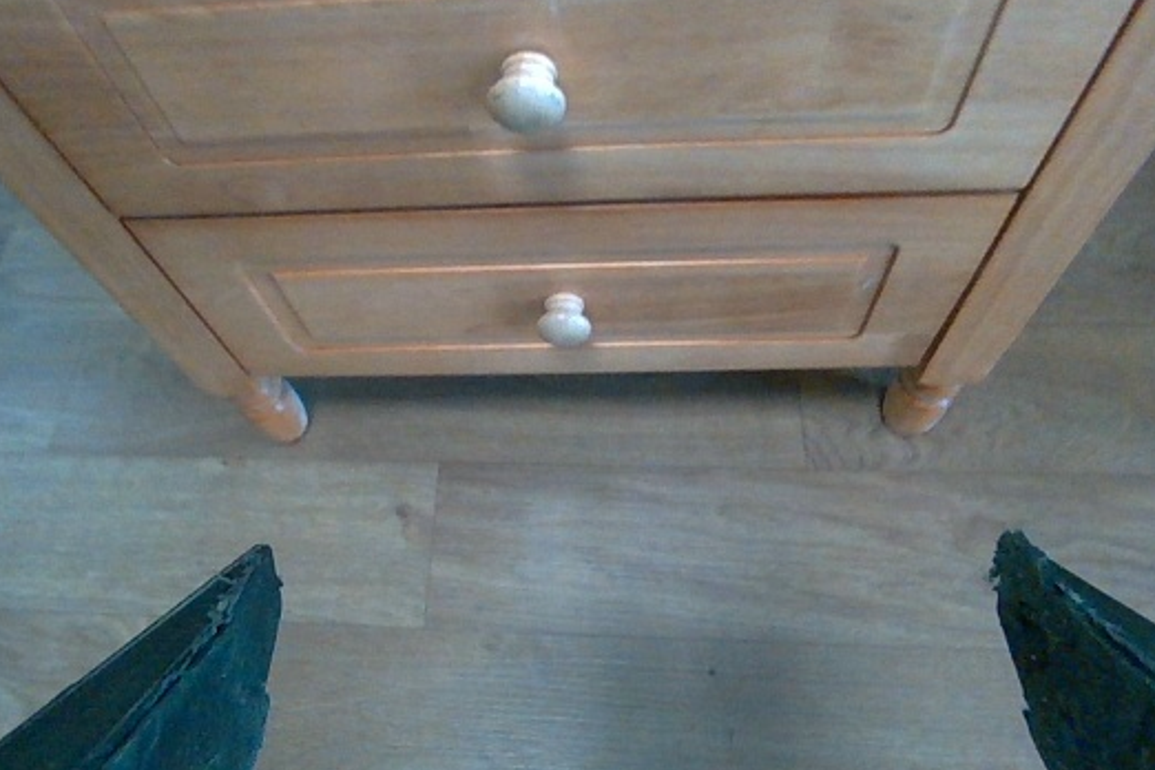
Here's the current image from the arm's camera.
For a robot that picked up the round pale knob located at (527, 100), which way would it carry it to reach the drawer located at (837, 282), left or right in the frame?
right

Should the round pale knob located at (527, 100) go down or up in the frame in order to reach the drawer located at (837, 282)?
down

Is the round pale knob located at (527, 100) less than 10 millimeters wide from edge to edge?
no

